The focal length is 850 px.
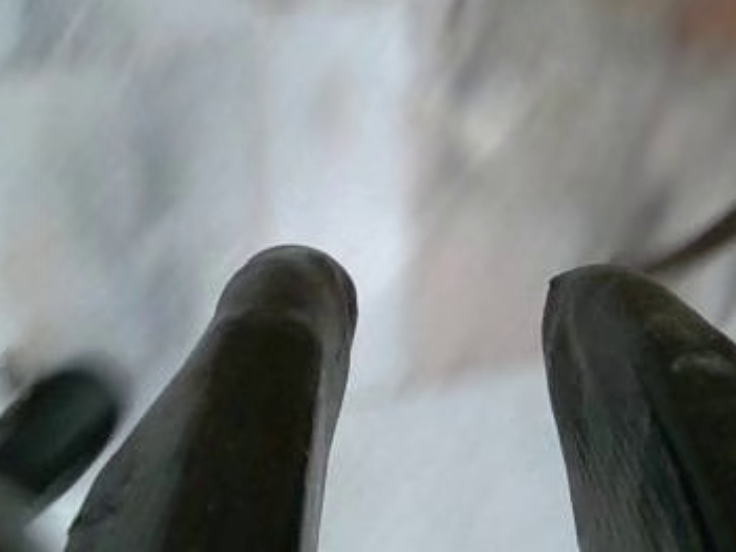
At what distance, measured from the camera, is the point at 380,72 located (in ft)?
2.15

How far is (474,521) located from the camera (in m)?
0.69

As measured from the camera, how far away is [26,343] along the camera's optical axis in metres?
0.61

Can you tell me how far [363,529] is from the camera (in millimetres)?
677

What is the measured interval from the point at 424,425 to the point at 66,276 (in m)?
0.29

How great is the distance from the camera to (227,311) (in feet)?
0.29

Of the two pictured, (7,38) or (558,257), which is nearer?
(7,38)

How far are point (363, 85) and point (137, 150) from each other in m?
0.18

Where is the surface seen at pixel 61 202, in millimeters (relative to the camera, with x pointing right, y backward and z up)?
(-220, -613, 53)

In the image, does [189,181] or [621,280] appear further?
[189,181]

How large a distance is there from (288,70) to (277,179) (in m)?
0.08

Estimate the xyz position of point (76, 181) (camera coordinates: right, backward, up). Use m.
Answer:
(-0.210, -0.614, 0.069)

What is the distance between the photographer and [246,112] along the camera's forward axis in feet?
2.09

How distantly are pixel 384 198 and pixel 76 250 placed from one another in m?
0.23

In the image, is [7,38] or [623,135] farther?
[623,135]

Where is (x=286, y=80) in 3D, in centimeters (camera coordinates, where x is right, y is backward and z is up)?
(-6.2, -64.2, 14.8)

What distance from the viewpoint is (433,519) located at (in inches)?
26.99

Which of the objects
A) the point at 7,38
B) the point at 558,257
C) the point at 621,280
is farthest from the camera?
the point at 558,257

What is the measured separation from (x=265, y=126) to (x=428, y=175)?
0.13 meters

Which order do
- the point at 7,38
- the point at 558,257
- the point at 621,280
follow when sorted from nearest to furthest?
the point at 621,280 < the point at 7,38 < the point at 558,257

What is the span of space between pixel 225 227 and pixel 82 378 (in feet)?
0.48

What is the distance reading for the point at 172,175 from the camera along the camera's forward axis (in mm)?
627

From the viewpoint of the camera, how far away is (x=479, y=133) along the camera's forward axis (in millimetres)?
674
